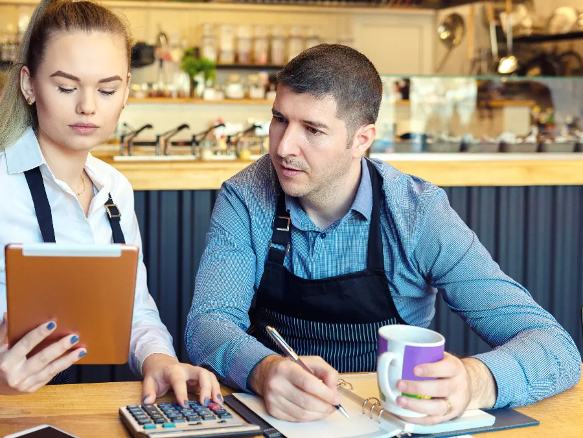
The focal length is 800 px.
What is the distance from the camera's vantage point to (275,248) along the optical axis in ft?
5.52

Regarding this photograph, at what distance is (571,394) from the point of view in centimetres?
133

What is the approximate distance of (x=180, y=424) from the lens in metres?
1.08

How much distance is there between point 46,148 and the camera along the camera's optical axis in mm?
1562

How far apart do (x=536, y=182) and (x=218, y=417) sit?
2.49m

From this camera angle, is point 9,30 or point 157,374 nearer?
point 157,374

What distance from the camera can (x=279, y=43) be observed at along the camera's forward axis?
6.57 metres

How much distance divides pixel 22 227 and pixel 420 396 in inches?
32.1

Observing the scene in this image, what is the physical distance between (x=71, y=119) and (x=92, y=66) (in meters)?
0.10

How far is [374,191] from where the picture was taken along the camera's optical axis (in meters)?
1.71

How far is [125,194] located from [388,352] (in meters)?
0.83

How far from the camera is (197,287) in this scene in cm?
158

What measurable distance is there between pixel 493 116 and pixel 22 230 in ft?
8.30

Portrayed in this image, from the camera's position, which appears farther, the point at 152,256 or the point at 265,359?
the point at 152,256

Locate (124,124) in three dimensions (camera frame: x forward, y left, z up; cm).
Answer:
(431, 90, 51)

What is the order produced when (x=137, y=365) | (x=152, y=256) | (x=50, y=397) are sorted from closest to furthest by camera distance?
(x=50, y=397) < (x=137, y=365) < (x=152, y=256)

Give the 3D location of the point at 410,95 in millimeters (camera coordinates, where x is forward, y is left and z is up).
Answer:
(3451, -511, 533)

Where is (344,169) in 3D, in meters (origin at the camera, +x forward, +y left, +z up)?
(1.68, -0.11, 0.10)

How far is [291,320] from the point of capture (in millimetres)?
1707

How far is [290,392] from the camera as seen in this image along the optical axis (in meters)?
1.14

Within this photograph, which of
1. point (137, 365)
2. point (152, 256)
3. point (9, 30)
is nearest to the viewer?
point (137, 365)

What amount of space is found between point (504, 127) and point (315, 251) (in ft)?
6.90

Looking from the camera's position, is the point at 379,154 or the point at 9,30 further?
the point at 9,30
